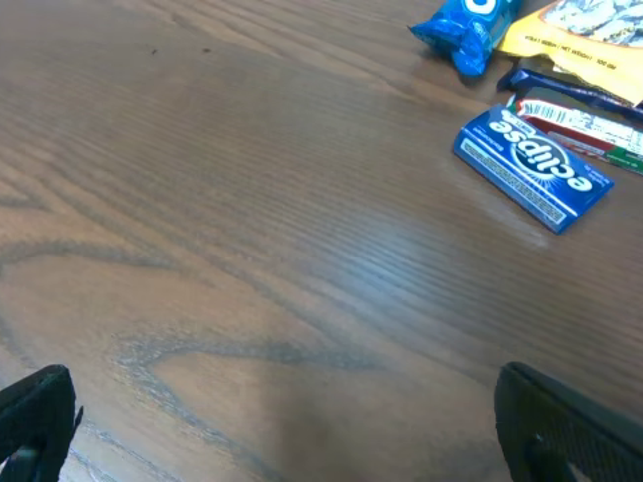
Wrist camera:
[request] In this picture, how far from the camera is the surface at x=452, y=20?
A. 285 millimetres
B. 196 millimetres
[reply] A.
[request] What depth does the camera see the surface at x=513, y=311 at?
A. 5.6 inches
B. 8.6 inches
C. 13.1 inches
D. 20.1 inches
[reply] B.
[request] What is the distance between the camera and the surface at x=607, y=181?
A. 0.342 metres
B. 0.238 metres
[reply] B.
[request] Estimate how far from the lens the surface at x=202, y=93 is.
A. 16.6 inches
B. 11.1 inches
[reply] B.
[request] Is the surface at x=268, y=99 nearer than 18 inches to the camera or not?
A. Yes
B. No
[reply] A.
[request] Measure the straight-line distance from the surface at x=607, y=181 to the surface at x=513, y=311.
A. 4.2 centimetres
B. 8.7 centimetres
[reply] B.
